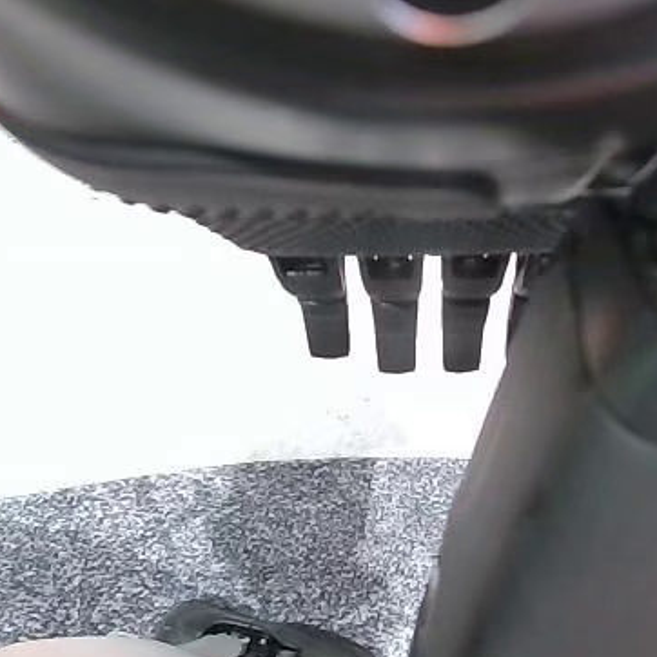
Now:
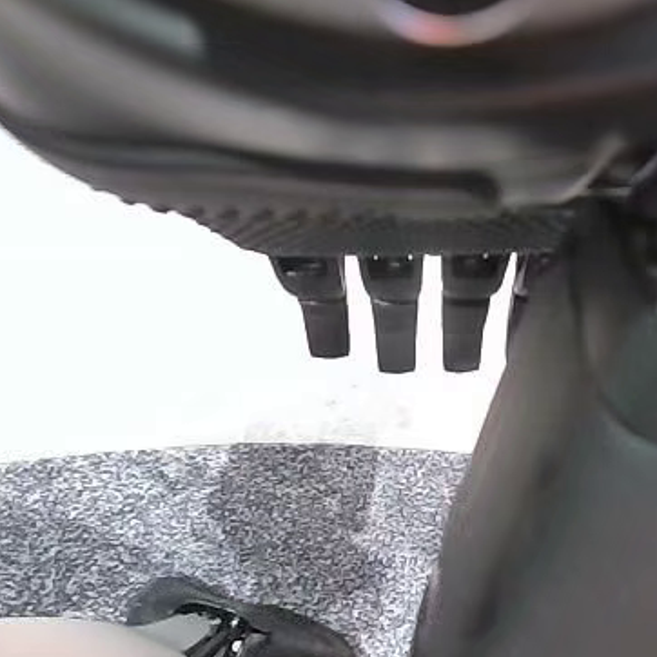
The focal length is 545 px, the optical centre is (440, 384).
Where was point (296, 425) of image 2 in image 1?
[310, 441]
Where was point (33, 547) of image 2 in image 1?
[57, 577]
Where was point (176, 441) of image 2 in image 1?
[193, 464]
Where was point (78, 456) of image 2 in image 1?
[97, 484]
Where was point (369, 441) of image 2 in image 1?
[383, 453]
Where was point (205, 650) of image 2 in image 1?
out of view
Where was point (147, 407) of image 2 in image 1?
[164, 431]
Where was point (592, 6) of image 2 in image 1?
on the gripper
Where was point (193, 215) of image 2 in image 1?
on the gripper
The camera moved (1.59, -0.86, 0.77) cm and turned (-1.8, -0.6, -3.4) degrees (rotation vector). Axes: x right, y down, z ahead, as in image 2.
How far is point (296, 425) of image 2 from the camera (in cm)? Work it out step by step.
Same point in image 1: (310, 441)
Lens distortion: small
With the camera's turn undone = (310, 441) rotated by (1.8, 0.6, 3.4) degrees = (314, 416)
Shift in x = 314 - 296 = 18 px
Pixels from centre = 314 - 440 = -126 px
Depth = (focal length * move right - pixels from centre * move ahead) / shift = (545 * 1.59 - (-126) * 0.77) / 18 = (866.55 - (-97.02)) / 18 = 963.57 / 18 = 53.5 cm
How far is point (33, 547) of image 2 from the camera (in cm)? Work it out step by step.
Same point in image 1: (57, 577)
Lens distortion: small
With the camera's turn undone = (57, 577) rotated by (1.8, 0.6, 3.4) degrees = (59, 534)
Shift in x = 59 - 33 = 26 px
Pixels from centre = 59 - 440 = -381 px
Depth = (focal length * move right - pixels from centre * move ahead) / shift = (545 * 1.59 - (-381) * 0.77) / 26 = (866.55 - (-293.37)) / 26 = 1159.92 / 26 = 44.6 cm
